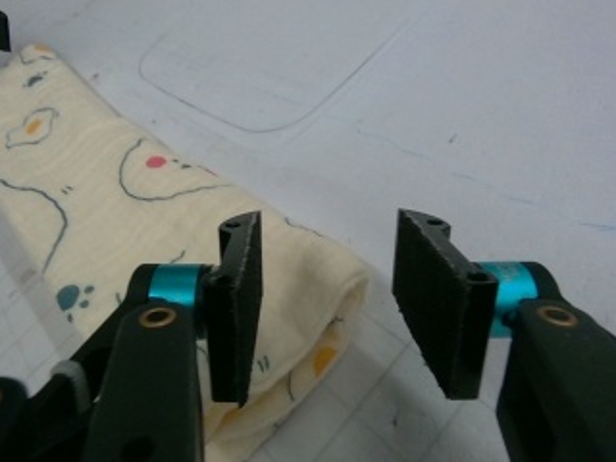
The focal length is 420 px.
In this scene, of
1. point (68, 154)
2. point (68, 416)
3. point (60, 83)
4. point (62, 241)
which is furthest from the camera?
point (60, 83)

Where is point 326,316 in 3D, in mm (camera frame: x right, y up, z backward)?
(4, -21, -105)

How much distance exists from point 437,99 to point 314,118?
5.1cm

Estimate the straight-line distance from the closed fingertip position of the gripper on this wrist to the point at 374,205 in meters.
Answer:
0.045

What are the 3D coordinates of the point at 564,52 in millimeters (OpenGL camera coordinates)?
(98, 68, -164)

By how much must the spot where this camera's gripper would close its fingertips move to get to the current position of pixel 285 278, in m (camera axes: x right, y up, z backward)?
(-0.009, -0.007, -0.004)

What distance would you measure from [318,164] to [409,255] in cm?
8.3

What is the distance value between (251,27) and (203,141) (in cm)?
8.8

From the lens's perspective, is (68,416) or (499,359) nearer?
(68,416)

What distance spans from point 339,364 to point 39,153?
169mm

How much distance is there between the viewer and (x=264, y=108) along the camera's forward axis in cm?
19.5

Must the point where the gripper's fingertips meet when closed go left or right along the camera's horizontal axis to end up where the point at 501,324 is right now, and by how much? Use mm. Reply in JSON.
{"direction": "right", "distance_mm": 30}

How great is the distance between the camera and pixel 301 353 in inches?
4.13

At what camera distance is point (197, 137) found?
0.198m

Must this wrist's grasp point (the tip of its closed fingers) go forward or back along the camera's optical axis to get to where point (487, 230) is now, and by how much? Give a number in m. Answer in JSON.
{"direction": "forward", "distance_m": 0.020}

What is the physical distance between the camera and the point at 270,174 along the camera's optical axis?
0.562 ft

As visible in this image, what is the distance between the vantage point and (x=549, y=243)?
0.125 meters

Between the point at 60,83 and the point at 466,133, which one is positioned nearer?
the point at 466,133

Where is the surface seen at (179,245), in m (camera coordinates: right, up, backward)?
(-0.042, -0.005, -0.136)

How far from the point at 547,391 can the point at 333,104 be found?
149 mm

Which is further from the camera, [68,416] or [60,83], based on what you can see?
[60,83]

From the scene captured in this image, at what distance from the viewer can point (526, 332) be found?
6.4cm

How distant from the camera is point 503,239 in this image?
13.0 centimetres

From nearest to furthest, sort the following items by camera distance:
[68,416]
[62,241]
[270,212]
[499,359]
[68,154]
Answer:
1. [68,416]
2. [499,359]
3. [270,212]
4. [62,241]
5. [68,154]

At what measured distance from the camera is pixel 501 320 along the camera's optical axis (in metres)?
0.074

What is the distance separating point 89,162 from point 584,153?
18.5 centimetres

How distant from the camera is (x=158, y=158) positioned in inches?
6.38
